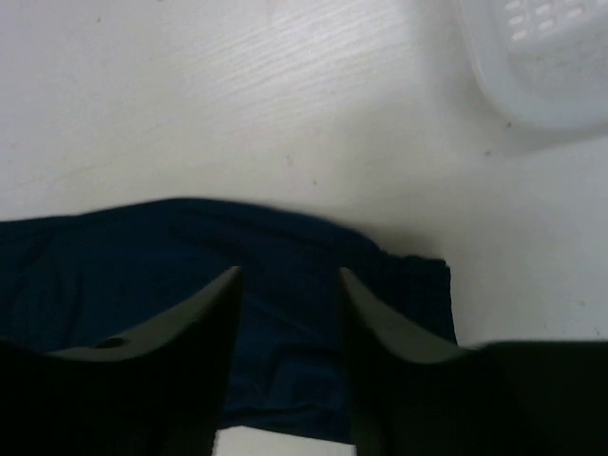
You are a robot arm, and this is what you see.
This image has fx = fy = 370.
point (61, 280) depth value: 370 mm
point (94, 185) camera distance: 332 mm
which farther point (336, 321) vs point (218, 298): Point (336, 321)
